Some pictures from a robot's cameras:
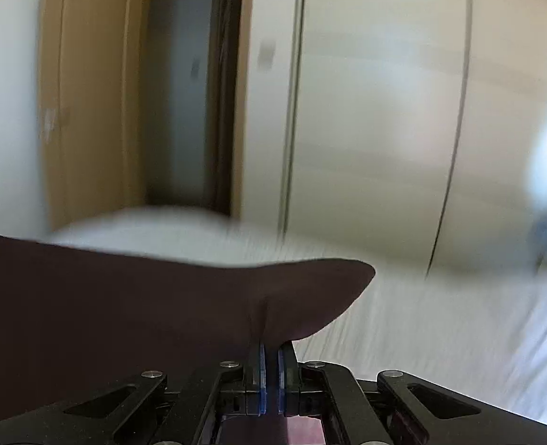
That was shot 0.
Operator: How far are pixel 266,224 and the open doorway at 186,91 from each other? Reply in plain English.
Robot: As the crow flies, pixel 266,224 to the open doorway at 186,91 is 103 centimetres.
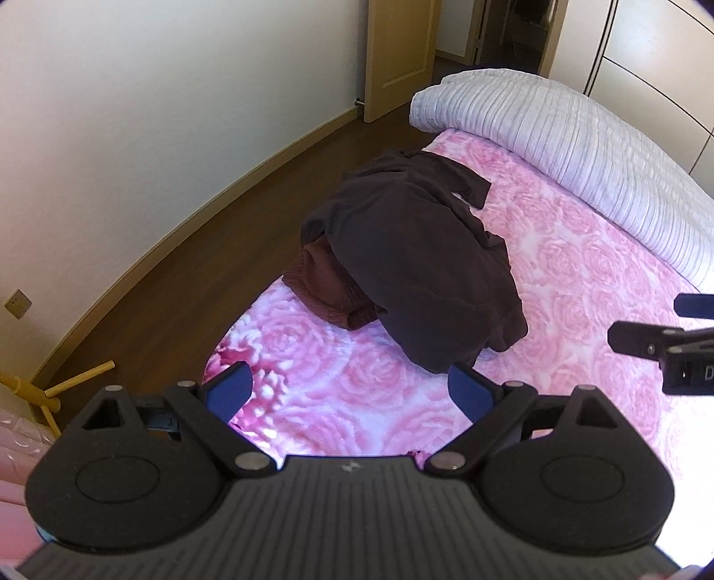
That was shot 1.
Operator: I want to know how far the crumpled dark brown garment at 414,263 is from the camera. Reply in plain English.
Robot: The crumpled dark brown garment at 414,263 sits 42 centimetres from the camera.
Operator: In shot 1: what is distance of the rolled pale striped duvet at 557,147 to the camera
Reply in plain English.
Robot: The rolled pale striped duvet at 557,147 is at a depth of 63 centimetres.
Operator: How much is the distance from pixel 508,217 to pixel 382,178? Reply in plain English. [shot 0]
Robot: The distance from pixel 508,217 to pixel 382,178 is 71 centimetres.
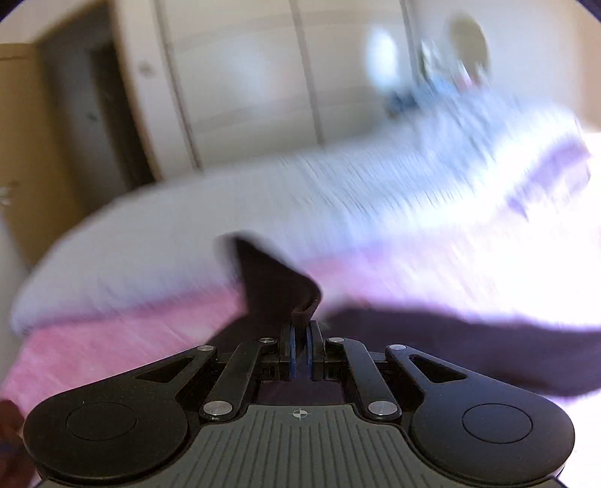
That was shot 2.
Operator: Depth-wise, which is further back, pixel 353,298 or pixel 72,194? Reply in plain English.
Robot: Between pixel 353,298 and pixel 72,194, the one lying at greater depth is pixel 72,194.
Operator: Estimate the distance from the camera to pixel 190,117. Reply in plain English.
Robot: Pixel 190,117 appears at a camera distance of 185 centimetres.
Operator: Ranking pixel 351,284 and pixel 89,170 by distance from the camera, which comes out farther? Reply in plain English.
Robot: For pixel 351,284 versus pixel 89,170, the deeper object is pixel 89,170.
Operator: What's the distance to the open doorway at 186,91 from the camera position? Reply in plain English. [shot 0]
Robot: The camera depth at the open doorway at 186,91 is 220 centimetres.
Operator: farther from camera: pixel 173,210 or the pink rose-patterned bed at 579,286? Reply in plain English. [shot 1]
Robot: Ranking pixel 173,210 and the pink rose-patterned bed at 579,286 by depth, the farther comes out as pixel 173,210.
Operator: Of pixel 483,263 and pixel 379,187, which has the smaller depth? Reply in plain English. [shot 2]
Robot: Of the two, pixel 483,263 and pixel 379,187, the one nearest the camera is pixel 483,263.
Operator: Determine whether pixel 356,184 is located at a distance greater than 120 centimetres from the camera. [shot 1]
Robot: No
